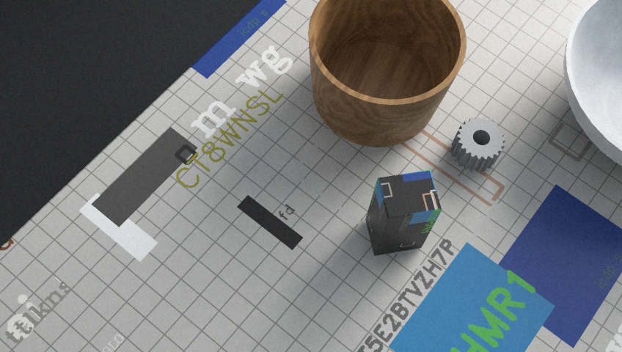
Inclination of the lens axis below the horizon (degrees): 65
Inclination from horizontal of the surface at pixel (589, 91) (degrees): 34
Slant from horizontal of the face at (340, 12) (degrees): 85
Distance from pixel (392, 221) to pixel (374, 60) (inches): 6.2
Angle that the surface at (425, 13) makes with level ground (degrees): 85
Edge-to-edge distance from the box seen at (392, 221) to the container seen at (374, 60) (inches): 1.7
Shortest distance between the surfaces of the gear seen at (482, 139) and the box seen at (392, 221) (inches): 1.9
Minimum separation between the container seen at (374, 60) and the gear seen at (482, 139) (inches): 0.8
